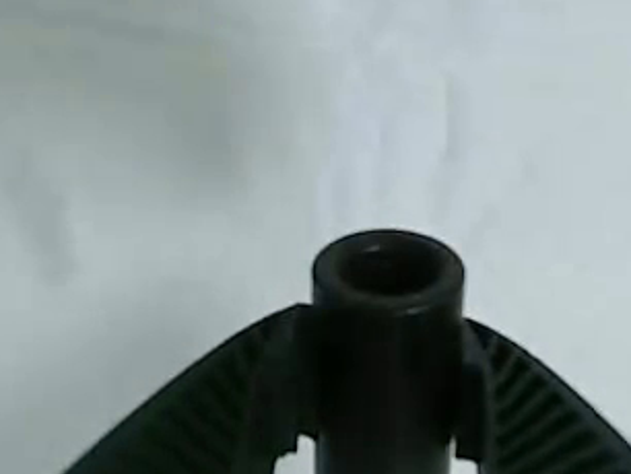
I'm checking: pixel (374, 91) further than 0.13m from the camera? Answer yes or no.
yes
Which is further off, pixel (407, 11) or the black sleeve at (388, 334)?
pixel (407, 11)
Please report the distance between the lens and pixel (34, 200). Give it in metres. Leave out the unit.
0.177
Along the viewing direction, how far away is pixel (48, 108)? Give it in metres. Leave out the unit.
0.173
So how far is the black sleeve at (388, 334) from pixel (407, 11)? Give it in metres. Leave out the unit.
0.071
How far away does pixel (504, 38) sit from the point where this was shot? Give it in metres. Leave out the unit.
0.166
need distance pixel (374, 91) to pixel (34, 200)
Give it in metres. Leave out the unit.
0.065
